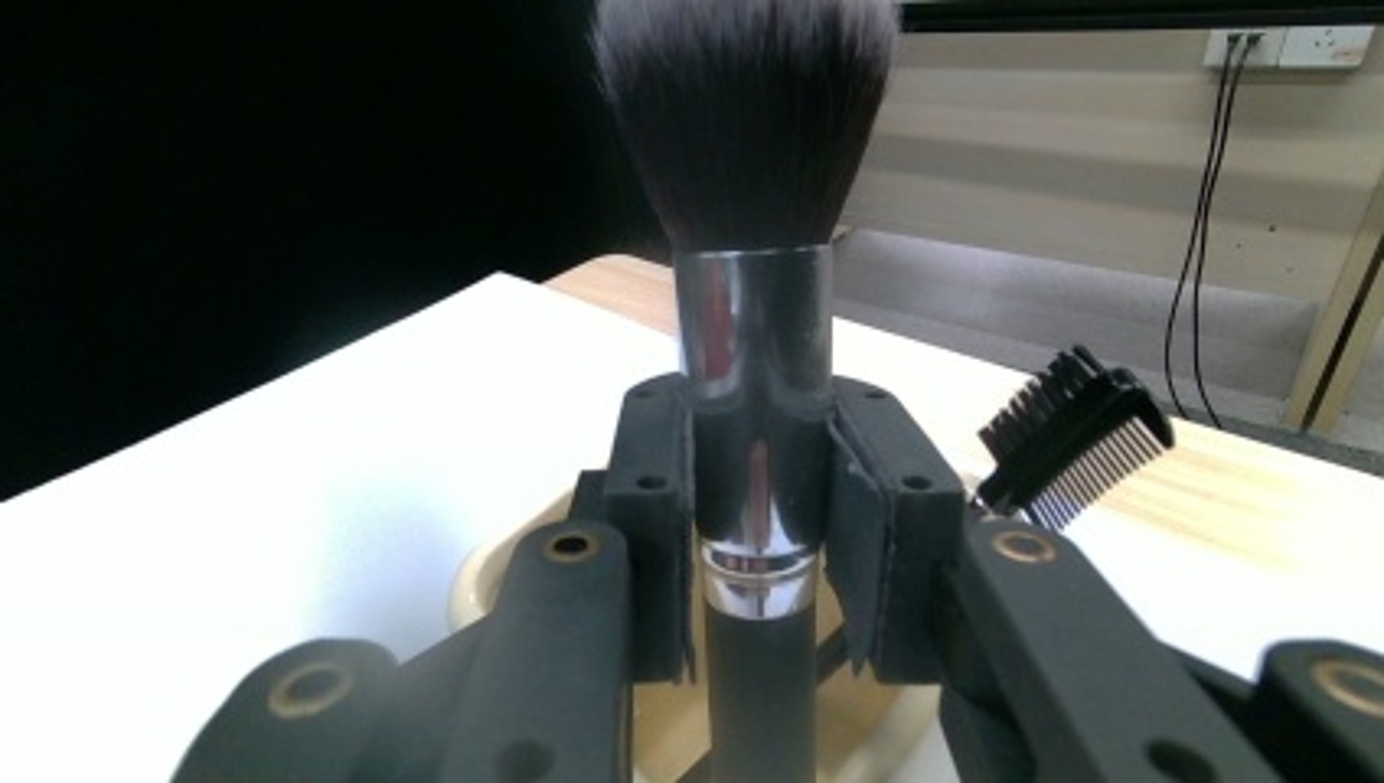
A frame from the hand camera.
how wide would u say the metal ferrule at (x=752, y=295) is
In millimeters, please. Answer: 16 mm
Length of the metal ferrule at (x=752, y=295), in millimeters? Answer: 45 mm
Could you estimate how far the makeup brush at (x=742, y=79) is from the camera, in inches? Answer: 2.8 in
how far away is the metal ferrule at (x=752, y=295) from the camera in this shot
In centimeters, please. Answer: 8.1 cm
